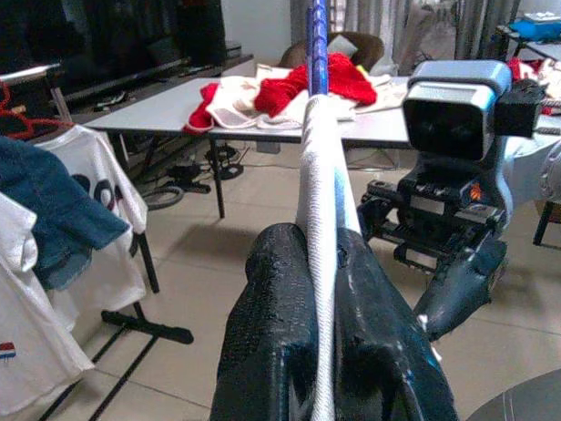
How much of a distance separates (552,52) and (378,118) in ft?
2.446

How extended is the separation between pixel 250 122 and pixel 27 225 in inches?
22.30

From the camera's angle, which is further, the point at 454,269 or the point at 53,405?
the point at 53,405

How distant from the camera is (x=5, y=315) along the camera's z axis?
0.769 metres

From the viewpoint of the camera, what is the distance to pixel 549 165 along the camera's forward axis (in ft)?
0.904

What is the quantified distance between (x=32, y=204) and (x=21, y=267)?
140 millimetres

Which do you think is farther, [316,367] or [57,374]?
[57,374]

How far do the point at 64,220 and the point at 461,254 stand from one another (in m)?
0.859

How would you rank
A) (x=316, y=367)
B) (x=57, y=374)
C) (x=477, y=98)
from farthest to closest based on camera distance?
(x=57, y=374)
(x=477, y=98)
(x=316, y=367)

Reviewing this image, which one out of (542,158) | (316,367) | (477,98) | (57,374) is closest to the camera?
(316,367)

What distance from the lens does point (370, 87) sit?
103.5cm

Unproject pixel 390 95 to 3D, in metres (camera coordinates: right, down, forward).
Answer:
(0.313, -0.327, 1.046)

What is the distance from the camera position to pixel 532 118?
0.571 feet

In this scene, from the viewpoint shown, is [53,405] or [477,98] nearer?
[477,98]

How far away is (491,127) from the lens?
187 millimetres

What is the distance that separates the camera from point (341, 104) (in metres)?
0.993

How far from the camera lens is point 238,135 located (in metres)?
0.974

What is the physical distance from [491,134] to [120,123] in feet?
3.585

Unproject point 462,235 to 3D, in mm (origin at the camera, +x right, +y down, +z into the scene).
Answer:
(98, 14, 197)

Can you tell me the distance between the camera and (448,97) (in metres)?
0.184

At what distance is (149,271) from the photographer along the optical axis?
136.7cm

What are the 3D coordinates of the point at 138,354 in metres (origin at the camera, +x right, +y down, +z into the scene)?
(-0.457, 0.464, 1.187)

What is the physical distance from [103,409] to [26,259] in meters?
0.548
